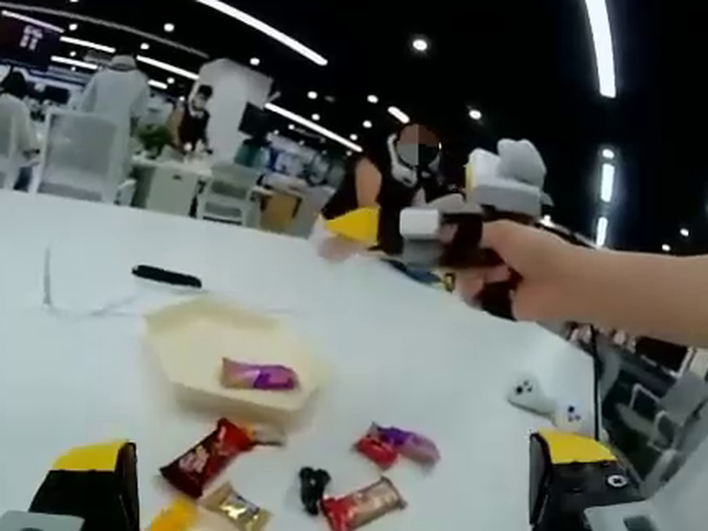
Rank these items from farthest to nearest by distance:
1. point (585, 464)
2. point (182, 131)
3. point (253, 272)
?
point (182, 131) → point (253, 272) → point (585, 464)

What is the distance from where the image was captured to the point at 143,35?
3.838m

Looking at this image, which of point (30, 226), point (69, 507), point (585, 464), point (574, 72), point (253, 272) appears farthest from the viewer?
point (574, 72)

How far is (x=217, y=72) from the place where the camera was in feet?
15.484

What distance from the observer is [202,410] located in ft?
0.898

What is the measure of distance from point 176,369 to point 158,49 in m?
6.176

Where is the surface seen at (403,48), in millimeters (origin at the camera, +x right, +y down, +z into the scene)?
(658, -2666, 3657)

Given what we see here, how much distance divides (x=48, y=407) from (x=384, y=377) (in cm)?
42.4

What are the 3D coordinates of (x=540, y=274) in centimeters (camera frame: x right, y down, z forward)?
(14.3, 0.6, 24.0)

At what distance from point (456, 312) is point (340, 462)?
904 mm

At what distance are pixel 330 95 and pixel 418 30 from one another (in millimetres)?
2256

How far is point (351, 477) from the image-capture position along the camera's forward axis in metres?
0.269

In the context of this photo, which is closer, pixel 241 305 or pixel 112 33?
pixel 241 305

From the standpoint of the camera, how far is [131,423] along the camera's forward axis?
218 millimetres

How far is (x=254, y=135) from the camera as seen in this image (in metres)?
3.725

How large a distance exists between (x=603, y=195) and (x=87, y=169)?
5412 millimetres

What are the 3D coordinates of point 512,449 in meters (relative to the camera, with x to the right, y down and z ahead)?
(0.225, 0.251, 0.399)

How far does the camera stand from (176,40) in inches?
158.80

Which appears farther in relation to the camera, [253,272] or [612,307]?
[253,272]

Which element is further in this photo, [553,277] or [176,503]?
[553,277]

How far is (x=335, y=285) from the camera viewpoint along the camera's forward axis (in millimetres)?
864

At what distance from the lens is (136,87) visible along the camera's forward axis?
1.647 meters

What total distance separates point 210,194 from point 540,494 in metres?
3.037
